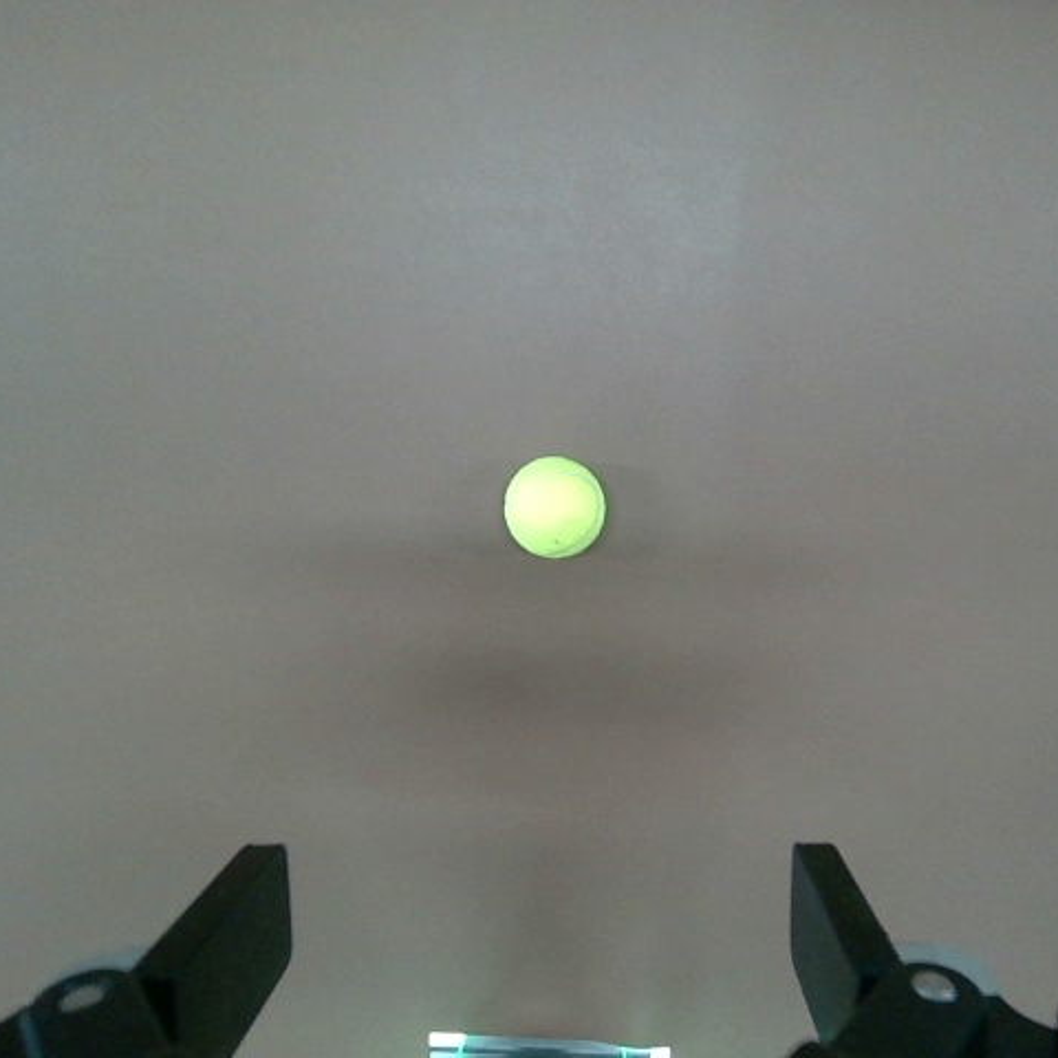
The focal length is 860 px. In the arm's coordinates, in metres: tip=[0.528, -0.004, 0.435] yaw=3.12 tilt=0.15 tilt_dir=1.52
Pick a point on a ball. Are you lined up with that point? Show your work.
Ball: pixel (554, 505)
Where the gripper would land: (583, 490)
Offset right in the picture: about -0.018 m
Offset up in the picture: about -0.008 m
Picture right, in the arm's axes = (cos(yaw), sin(yaw)) = (cos(3.12), sin(3.12)) = (-1.000, 0.022)
Picture up, in the arm's axes = (-sin(yaw), cos(yaw)) = (-0.022, -1.000)
Move = offset right * picture right + offset up * picture up = -0.018 * (-1.000, 0.022) + (-0.008) * (-0.022, -1.000) = (0.018, 0.008) m
Target = tip + move = (0.528, -0.004) + (0.018, 0.008) = (0.546, 0.004) m
Distance to move = sqrt(0.018^2 + 0.008^2) = 0.01970 m
Lined up (within 0.02 m)? 0.01970 < 0.02, so yes
